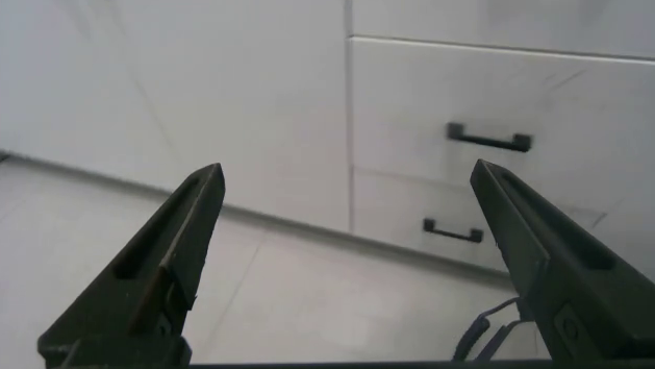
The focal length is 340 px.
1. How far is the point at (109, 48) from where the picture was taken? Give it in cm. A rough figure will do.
56
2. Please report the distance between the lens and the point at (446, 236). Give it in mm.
683
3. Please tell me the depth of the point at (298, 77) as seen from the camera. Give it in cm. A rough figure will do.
50
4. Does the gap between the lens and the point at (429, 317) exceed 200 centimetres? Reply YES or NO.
NO
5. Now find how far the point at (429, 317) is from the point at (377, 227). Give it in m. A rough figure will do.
0.22
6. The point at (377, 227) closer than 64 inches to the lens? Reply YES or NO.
YES
